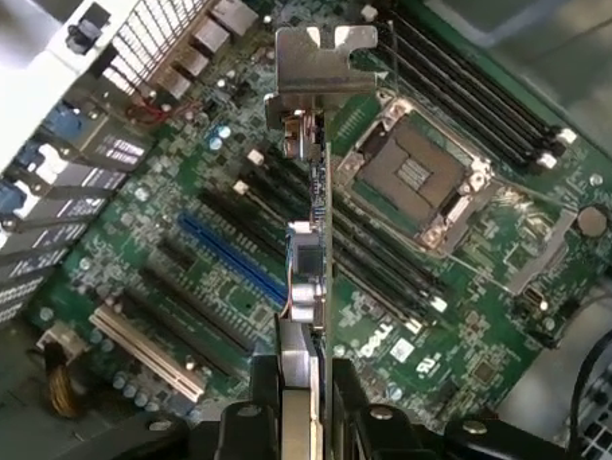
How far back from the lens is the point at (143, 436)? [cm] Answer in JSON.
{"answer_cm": 9.6}
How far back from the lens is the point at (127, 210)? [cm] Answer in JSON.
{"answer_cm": 33.5}
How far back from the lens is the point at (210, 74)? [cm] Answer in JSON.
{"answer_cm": 33.3}
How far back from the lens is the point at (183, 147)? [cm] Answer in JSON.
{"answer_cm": 33.6}
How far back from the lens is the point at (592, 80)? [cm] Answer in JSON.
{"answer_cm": 30.3}
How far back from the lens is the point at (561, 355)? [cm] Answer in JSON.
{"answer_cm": 37.1}
